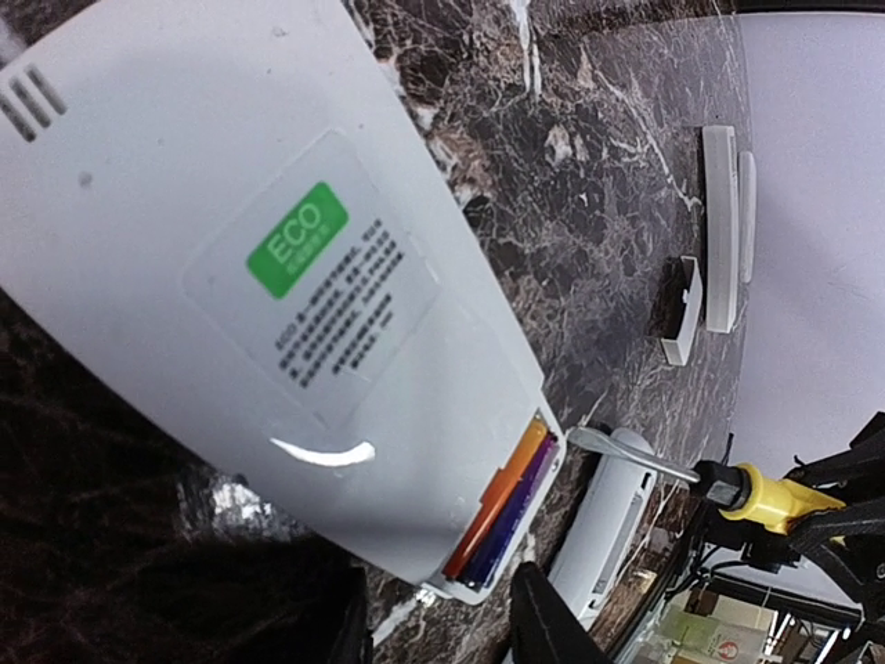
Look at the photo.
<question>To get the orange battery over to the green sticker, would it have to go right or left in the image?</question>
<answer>left</answer>
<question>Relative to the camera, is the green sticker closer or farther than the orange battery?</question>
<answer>closer</answer>
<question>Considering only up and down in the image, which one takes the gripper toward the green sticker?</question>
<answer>up</answer>
